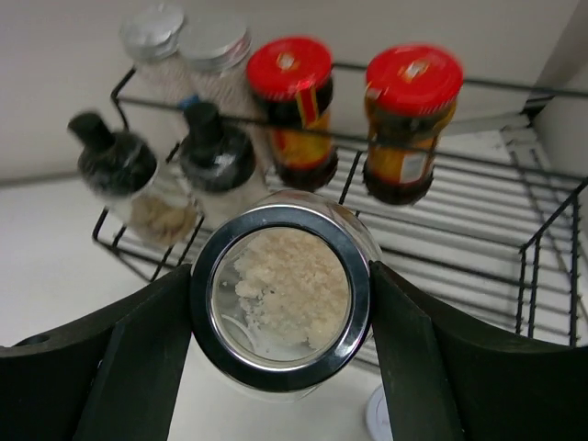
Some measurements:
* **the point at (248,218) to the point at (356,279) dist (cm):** 5
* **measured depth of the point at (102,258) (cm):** 54
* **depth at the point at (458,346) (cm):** 7
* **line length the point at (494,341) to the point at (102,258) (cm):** 57
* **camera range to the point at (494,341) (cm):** 7
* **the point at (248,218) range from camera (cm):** 14
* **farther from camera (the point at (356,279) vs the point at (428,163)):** point at (428,163)
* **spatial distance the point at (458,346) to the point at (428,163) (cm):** 25
